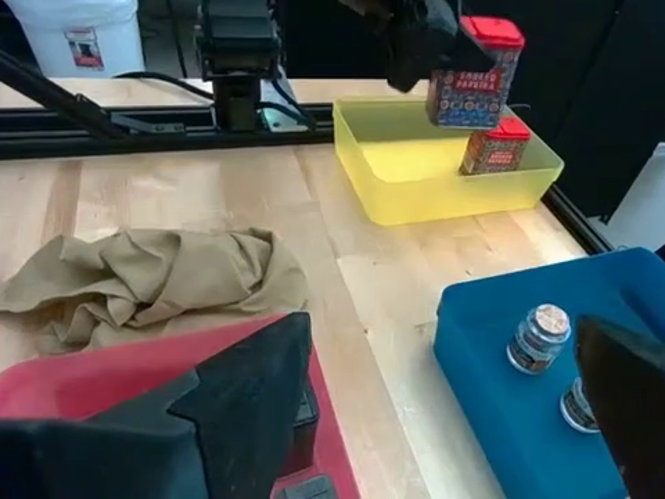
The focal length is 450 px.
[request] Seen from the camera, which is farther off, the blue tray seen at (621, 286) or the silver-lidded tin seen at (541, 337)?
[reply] The blue tray is farther.
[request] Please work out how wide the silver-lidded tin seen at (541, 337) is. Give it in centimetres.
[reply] About 4 centimetres across.
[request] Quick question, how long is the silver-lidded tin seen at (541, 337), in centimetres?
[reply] Around 7 centimetres long.
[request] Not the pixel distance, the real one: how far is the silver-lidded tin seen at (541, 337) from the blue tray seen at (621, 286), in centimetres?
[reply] Approximately 17 centimetres.
